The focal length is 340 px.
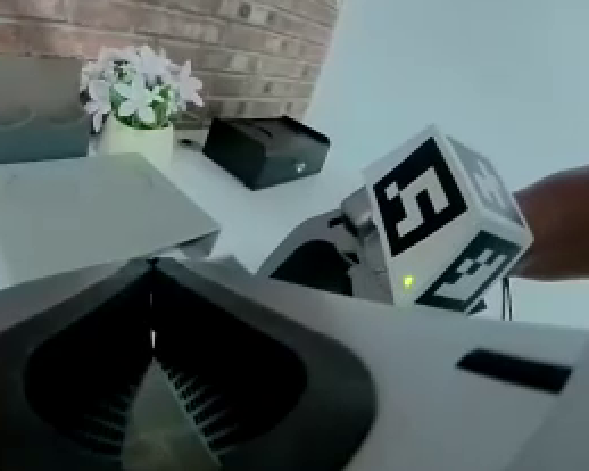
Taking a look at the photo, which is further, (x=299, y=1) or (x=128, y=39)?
(x=299, y=1)

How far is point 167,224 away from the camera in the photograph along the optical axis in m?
0.372

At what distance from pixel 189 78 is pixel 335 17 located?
734mm

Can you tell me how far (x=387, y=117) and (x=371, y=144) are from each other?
95mm

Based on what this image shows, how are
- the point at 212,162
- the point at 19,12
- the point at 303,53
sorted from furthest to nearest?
the point at 303,53
the point at 212,162
the point at 19,12

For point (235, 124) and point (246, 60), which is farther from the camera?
point (246, 60)

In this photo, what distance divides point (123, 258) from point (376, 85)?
0.938 meters

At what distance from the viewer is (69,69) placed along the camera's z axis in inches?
14.08

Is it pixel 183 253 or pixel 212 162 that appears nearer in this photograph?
pixel 183 253

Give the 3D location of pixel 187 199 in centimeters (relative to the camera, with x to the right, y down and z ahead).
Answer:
(-13.0, -4.1, 42.5)

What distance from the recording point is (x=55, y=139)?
0.352 meters

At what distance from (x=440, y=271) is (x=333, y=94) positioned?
1.004m

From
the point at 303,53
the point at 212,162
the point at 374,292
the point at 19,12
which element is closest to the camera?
the point at 374,292

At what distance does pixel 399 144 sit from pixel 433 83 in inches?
7.74

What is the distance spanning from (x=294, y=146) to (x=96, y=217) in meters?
0.437

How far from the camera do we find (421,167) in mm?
207

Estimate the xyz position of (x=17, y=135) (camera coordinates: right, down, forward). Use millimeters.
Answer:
(-320, -97, 305)

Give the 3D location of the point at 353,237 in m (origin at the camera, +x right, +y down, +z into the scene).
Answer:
(0.042, 0.002, 0.270)

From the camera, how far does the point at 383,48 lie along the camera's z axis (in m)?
0.965

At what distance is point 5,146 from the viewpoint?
0.299m

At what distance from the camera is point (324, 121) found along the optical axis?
1.126 m

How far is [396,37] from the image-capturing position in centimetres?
93.4

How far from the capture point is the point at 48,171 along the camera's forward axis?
331mm
